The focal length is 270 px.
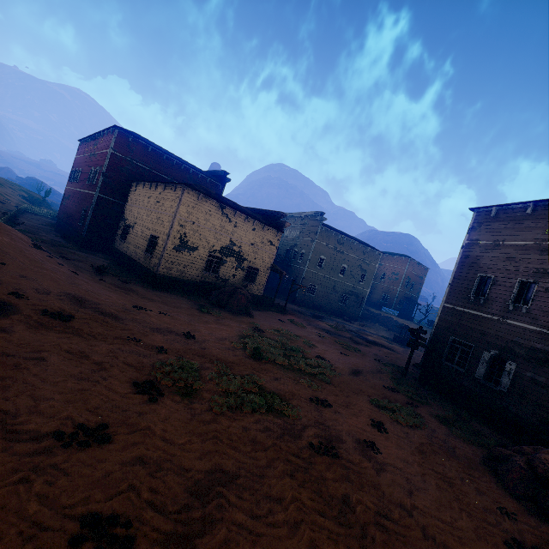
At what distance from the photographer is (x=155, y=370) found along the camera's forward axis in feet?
25.5

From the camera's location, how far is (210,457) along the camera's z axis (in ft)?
17.4

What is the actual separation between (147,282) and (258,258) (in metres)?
9.21

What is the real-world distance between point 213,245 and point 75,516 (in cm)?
1785

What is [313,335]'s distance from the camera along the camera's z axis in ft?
66.9

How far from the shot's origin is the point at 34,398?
529cm

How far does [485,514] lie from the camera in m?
6.33

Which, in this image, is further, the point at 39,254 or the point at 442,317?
the point at 442,317

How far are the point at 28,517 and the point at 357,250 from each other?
130 feet

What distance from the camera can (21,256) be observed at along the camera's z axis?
11773 mm

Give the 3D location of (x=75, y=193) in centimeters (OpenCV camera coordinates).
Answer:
(-2216, -901, 3050)

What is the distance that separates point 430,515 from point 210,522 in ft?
15.3

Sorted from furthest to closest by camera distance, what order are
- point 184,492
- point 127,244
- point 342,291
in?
1. point 342,291
2. point 127,244
3. point 184,492

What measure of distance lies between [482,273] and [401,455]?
1212 centimetres

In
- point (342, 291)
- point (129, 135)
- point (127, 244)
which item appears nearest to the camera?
point (127, 244)

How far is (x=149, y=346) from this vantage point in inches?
360

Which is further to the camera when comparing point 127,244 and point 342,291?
point 342,291

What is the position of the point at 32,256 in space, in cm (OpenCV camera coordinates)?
(-1097, -80, 1243)

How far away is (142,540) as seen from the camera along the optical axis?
11.6 feet

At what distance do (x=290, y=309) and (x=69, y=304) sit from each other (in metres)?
22.7

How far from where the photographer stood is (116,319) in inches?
412

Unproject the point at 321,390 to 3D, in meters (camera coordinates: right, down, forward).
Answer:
(1.78, 4.42, 10.44)

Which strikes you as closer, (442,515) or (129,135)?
(442,515)
